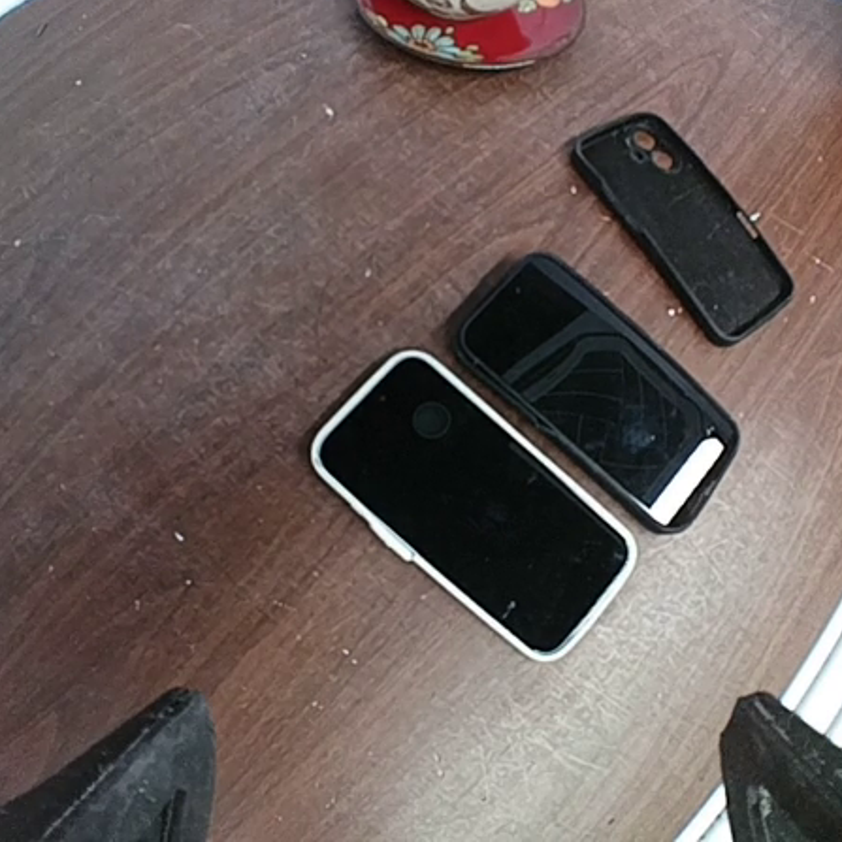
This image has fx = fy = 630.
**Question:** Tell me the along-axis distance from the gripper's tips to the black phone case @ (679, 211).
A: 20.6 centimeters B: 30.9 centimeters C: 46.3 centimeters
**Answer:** B

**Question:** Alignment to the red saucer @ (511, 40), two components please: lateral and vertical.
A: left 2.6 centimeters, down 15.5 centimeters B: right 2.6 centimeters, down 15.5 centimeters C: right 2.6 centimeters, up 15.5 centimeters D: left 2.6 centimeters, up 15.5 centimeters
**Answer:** C

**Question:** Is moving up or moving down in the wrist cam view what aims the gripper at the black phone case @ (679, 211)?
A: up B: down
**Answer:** A

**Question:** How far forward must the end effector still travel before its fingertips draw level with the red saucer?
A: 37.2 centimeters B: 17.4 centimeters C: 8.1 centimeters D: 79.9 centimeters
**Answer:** A

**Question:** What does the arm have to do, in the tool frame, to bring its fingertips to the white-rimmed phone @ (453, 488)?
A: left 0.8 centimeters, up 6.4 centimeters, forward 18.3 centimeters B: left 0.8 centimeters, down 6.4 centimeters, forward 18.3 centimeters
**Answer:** B

